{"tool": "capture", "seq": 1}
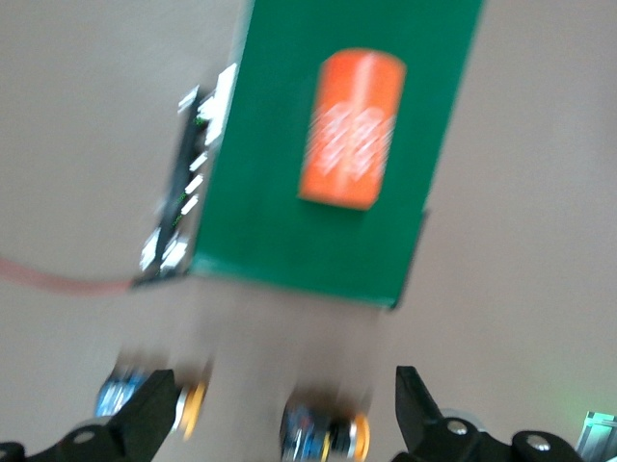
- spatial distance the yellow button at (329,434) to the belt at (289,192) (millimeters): 224
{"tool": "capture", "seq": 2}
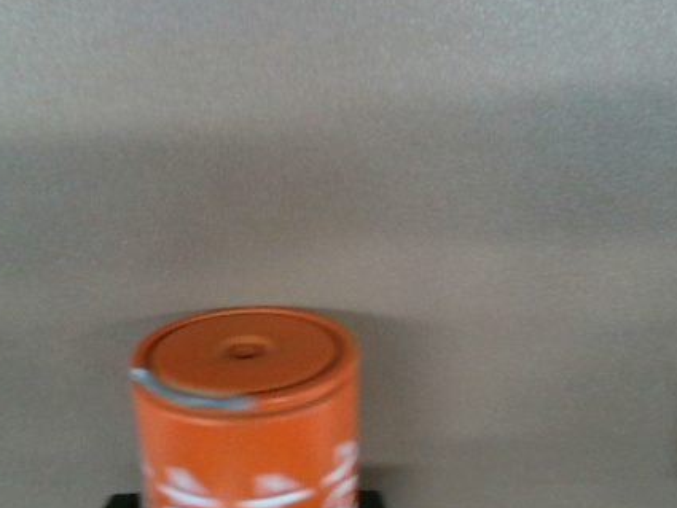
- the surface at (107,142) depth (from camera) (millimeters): 129
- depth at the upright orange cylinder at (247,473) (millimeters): 110
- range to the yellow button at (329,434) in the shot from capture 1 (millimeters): 331
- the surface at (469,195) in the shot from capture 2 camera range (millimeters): 138
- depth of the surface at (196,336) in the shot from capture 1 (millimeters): 323
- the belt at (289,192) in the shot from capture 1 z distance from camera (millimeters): 248
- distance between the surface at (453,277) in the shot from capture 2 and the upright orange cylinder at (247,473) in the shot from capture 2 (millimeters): 64
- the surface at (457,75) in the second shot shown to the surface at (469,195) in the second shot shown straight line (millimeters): 25
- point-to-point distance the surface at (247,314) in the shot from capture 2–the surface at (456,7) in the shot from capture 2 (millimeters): 77
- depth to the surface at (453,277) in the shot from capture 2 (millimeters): 143
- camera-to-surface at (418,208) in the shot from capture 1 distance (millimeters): 264
